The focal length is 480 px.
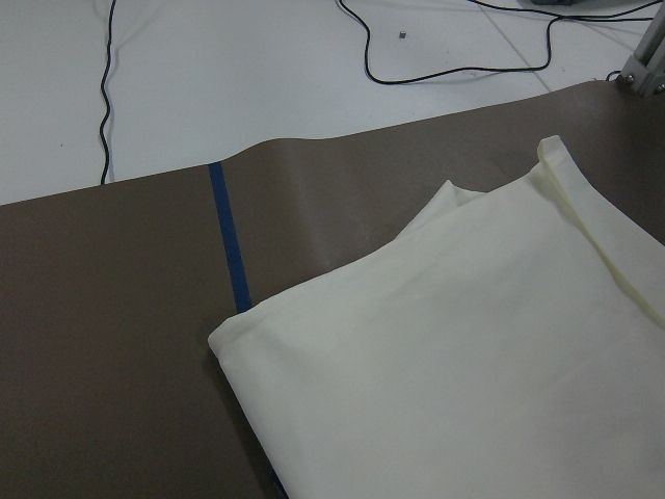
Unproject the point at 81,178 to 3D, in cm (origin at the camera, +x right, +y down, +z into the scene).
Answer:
(-26.7, -7.9, 51.3)

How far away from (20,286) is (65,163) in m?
0.248

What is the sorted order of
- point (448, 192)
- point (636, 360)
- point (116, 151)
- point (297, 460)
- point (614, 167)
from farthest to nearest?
point (116, 151), point (614, 167), point (448, 192), point (636, 360), point (297, 460)

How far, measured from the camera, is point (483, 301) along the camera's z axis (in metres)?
0.314

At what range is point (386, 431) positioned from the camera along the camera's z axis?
270mm

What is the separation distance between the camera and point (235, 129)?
555mm

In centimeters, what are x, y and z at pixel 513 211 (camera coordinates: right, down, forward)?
(13.2, -3.0, 35.4)

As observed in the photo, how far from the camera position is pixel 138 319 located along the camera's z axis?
12.14 inches

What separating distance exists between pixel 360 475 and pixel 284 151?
240mm

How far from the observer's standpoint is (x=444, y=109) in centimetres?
57.5

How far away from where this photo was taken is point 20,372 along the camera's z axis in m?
0.289

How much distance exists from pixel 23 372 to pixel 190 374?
10.1 cm

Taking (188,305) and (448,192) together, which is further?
(448,192)

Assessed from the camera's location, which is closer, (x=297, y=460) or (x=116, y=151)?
(x=297, y=460)

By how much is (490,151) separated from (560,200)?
6.7 centimetres

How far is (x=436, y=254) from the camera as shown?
331 mm

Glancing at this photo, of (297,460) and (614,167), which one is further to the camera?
(614,167)

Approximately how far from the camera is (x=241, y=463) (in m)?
0.261

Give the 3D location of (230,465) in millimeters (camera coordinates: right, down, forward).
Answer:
(-55, 115, 261)

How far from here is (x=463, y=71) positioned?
0.614m

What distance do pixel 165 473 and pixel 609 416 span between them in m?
0.247

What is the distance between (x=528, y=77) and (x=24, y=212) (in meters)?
0.570

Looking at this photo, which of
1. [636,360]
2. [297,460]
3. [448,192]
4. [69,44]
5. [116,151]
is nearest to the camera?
[297,460]
